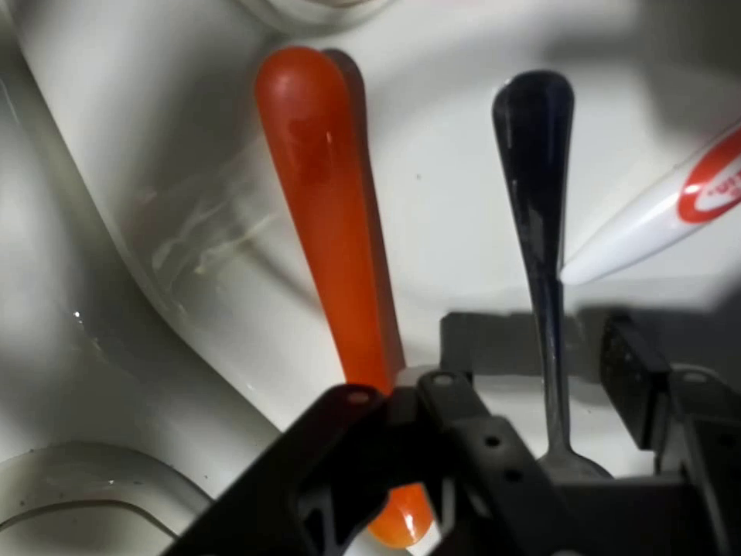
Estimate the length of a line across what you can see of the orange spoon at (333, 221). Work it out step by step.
Physical span ~ 2.3 cm
Opposite edges: (297, 233), (377, 208)
Span in pixels = sqrt((377 - 297)**2 + (233 - 208)**2) = 84 px
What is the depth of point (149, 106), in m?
0.166
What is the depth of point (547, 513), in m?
0.078
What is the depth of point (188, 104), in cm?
16.3
